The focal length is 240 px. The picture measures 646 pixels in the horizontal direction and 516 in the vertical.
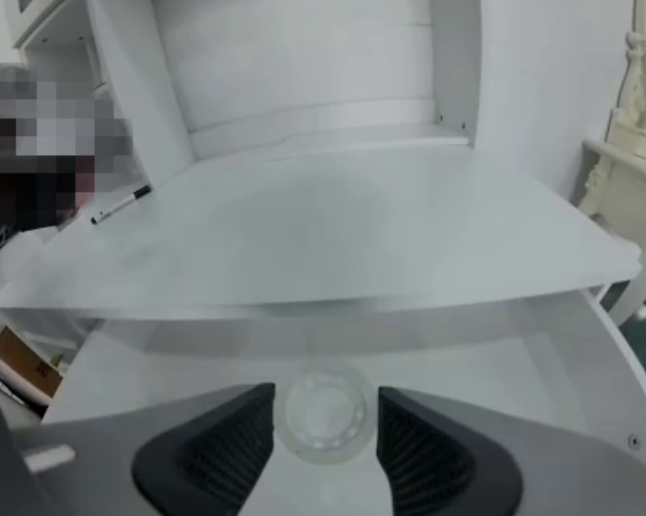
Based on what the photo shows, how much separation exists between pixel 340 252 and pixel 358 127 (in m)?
0.533

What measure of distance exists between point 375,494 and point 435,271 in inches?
7.41

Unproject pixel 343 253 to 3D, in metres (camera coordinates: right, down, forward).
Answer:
(0.017, -0.003, 0.192)

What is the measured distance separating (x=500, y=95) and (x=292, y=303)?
54.9 centimetres

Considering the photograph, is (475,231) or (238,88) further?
(238,88)

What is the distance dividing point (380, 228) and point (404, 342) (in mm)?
130

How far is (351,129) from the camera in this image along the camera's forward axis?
57.8 cm

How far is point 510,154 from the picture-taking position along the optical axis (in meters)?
0.460

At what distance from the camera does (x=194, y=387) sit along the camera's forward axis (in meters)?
0.237

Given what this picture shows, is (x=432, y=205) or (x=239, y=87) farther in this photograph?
(x=239, y=87)

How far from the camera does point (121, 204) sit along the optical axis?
0.434 metres

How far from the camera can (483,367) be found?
0.685 feet

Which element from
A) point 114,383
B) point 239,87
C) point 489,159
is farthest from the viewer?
point 239,87

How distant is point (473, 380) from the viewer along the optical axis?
201 millimetres

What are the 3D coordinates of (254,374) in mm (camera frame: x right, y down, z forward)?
(-77, 128, 244)

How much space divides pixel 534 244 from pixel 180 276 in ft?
1.034

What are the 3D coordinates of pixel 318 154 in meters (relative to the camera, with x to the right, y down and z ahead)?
(-0.010, -0.201, 0.452)

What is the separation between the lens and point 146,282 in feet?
0.652

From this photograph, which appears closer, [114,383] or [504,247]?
[504,247]

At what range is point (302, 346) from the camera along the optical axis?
10.44 inches

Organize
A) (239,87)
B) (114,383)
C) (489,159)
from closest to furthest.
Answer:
(114,383), (489,159), (239,87)

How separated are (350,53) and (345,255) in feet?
1.988

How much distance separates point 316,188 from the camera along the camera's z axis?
0.312 m
